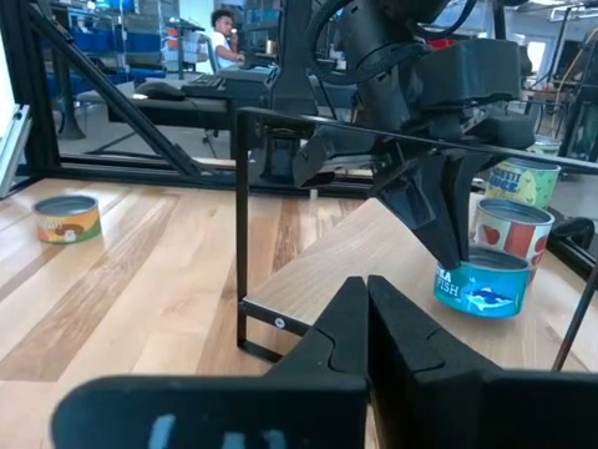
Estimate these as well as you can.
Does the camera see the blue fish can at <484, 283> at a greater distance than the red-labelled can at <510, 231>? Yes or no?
no
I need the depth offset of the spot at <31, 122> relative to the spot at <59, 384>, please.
33.3 cm
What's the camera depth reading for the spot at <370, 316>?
8.0 cm
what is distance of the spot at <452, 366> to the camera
5.9 cm
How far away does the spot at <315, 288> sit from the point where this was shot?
31.4 cm
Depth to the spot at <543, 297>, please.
40.6 cm
